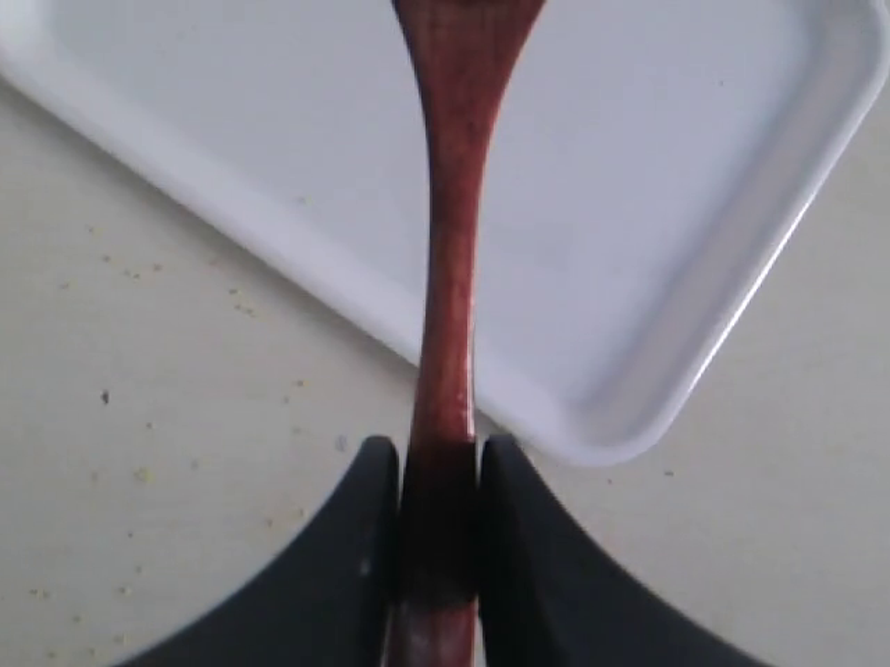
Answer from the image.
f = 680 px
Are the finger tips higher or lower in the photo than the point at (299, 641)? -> Higher
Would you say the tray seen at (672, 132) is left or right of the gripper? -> Right
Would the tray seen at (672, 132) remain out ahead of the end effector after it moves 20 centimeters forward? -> No
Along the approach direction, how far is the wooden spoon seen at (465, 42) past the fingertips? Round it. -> 1 centimeter
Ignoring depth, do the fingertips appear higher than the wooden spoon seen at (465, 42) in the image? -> No
